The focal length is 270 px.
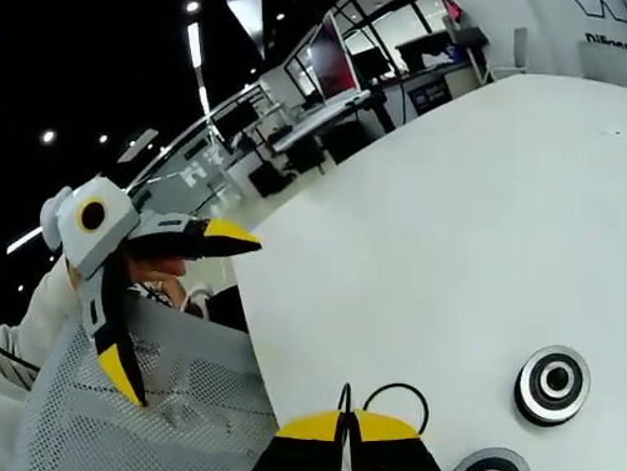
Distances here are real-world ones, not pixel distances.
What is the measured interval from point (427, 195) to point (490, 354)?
0.20 meters

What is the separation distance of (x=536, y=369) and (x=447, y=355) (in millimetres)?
61

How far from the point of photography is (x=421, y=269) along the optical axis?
0.20 meters

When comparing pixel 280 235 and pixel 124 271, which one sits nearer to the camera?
pixel 124 271

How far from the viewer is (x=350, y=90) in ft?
1.88

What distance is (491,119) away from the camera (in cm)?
36.3

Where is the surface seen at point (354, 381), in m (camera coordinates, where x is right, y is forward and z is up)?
(0.026, 0.160, -0.099)

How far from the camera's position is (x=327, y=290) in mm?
253

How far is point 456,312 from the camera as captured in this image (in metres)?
0.15

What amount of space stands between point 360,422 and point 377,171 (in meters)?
0.39

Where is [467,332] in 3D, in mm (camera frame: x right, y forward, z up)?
(97, 138, -59)

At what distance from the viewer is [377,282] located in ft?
0.72

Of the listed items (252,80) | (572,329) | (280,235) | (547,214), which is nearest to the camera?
(572,329)

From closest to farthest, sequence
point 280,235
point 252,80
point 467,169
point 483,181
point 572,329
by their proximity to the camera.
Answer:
1. point 572,329
2. point 483,181
3. point 467,169
4. point 280,235
5. point 252,80

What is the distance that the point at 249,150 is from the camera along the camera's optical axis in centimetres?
310.2

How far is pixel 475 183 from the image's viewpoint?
0.817 ft

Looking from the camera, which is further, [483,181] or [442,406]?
[483,181]

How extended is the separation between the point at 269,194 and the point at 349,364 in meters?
3.04

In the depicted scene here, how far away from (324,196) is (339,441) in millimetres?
408

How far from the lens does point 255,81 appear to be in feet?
12.94

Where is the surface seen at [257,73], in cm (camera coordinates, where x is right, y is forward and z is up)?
(-102.3, 387.4, 281.3)

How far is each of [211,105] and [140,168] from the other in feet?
5.30

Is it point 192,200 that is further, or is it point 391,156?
point 192,200
